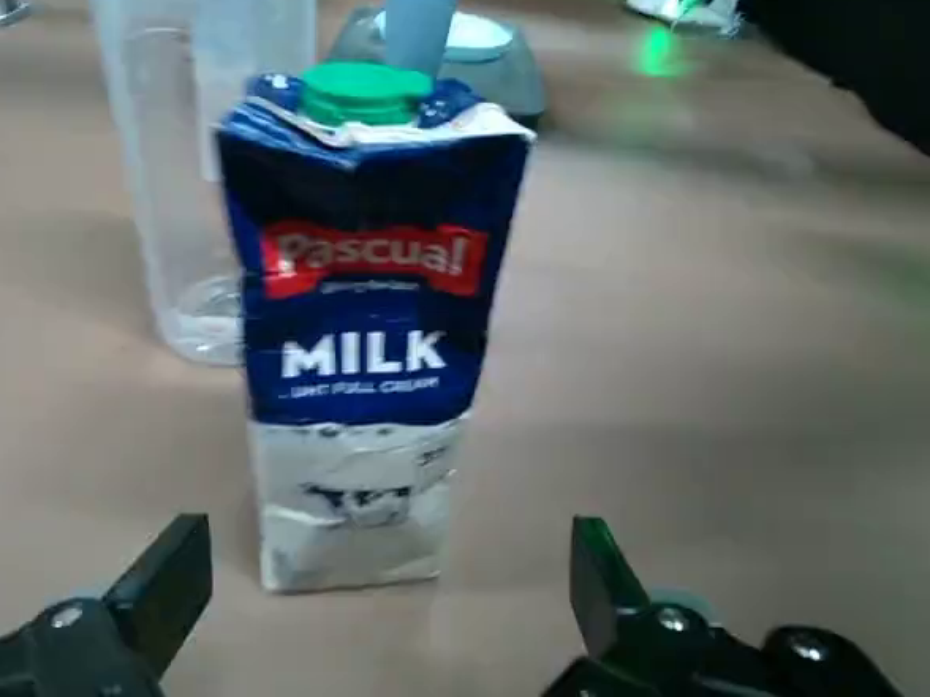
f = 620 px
TCP delta to the bottle at 196,16:
0.08 m to the left, 0.16 m up, 0.10 m forward
